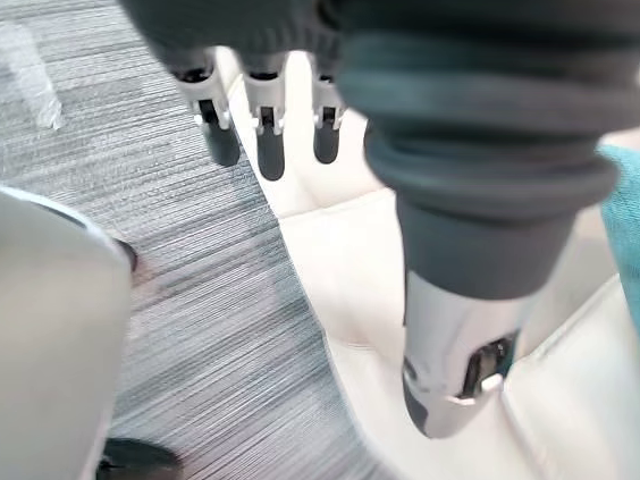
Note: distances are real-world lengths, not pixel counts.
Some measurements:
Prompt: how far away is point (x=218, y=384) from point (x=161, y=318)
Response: ~14.4 centimetres

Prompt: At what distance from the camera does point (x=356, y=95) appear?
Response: ~6.0 centimetres

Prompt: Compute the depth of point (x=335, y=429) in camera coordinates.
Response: ~65.8 centimetres

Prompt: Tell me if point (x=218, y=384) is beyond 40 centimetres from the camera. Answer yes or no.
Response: yes

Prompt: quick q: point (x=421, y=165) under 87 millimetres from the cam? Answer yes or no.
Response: yes

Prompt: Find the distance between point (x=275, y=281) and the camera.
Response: ~62.1 centimetres

